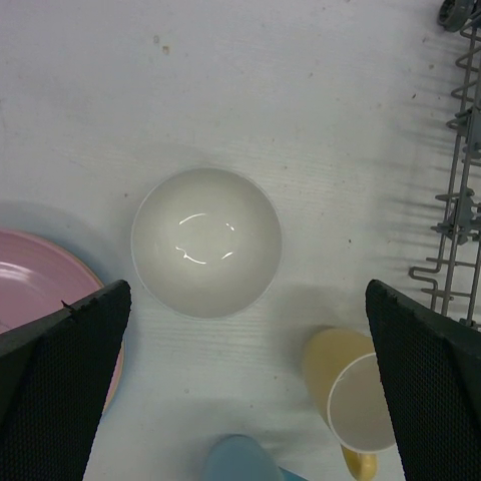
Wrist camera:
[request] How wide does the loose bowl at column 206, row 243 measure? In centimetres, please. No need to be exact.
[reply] About 12 centimetres.
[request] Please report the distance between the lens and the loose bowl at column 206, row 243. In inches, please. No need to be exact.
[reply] I'd estimate 14 inches.
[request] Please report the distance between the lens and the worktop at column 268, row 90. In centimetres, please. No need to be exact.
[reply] It's 36 centimetres away.
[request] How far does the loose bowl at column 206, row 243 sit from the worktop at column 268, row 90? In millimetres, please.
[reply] Estimated: 151 millimetres.
